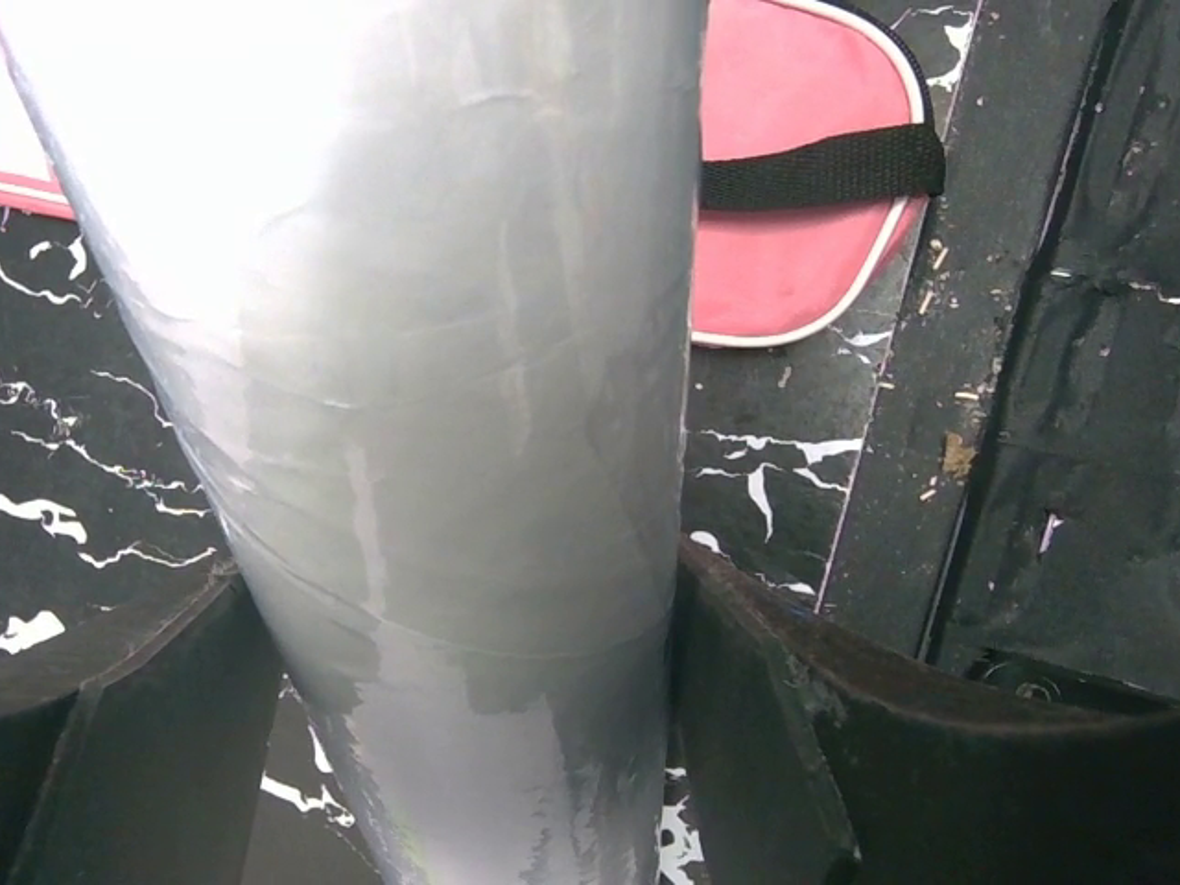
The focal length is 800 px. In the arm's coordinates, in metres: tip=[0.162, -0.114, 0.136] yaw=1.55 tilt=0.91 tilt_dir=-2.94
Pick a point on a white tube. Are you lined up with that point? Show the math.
White tube: pixel (377, 179)
Going straight down, the gripper lands at: (473, 545)
Offset right in the image ≈ 0.018 m, after correcting for the viewing angle (in raw pixels, the point is left of the landing spot)
Offset up in the image ≈ 0.038 m
Image right, in the arm's axes = (cos(yaw), sin(yaw)) = (cos(1.55), sin(1.55)) = (0.021, 1.000)
Image up, in the arm's axes = (-sin(yaw), cos(yaw)) = (-1.000, 0.021)
Move = offset right · image right + offset up · image up = 0.018 · (0.021, 1.000) + 0.038 · (-1.000, 0.021) = (-0.038, 0.019) m
Goal = tip + move = (0.162, -0.114) + (-0.038, 0.019) = (0.124, -0.095) m
Length of the move = √((-0.038)² + 0.019²) = 0.042 m
Lined up (within 0.02 m)? 0.042 ≥ 0.02, so no
